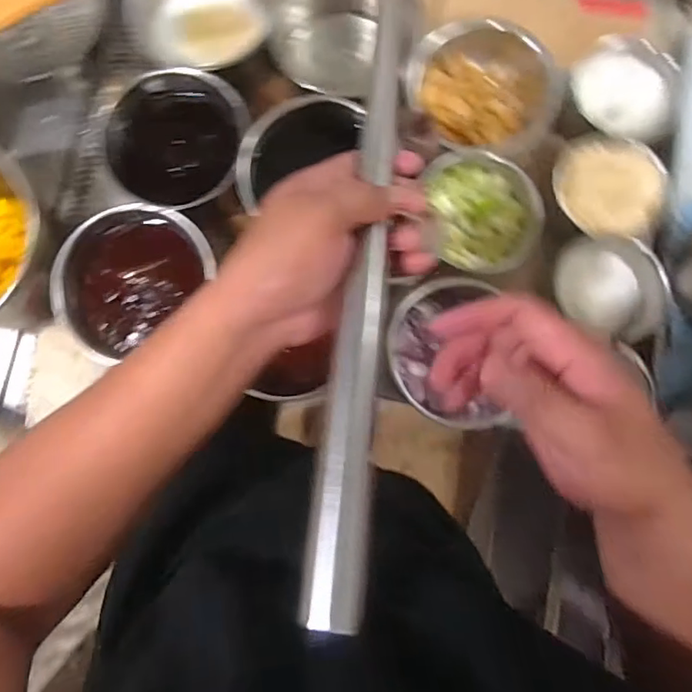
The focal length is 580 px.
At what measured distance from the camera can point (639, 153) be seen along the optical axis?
2.223ft

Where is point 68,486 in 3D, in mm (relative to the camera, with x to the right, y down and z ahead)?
(-157, 78, 318)

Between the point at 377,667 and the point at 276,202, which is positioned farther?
the point at 276,202

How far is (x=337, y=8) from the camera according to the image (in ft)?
2.26

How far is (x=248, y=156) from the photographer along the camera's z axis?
2.053ft

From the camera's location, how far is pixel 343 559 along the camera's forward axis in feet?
0.97

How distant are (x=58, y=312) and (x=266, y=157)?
0.45m

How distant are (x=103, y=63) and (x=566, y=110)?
25.19 inches

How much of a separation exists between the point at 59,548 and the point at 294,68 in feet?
2.12

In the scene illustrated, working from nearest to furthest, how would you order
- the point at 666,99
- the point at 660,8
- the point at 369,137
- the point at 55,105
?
the point at 369,137, the point at 666,99, the point at 55,105, the point at 660,8

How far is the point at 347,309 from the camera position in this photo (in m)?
0.33

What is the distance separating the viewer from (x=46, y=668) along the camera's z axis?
0.77 m

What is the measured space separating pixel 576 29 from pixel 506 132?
1.23 meters

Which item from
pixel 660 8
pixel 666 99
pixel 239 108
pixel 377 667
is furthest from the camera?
pixel 660 8

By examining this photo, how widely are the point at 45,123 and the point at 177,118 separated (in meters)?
0.27

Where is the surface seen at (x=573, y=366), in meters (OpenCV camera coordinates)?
(0.122, 0.008, 0.337)

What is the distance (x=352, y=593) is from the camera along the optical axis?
290 mm

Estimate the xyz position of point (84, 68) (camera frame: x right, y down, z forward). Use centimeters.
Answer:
(-38.8, -41.3, 77.2)

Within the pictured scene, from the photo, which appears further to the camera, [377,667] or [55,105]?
[55,105]

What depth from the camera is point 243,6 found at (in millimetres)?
667

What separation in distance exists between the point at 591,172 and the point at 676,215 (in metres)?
0.10

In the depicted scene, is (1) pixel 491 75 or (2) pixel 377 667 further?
(1) pixel 491 75

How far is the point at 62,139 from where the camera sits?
2.583 feet
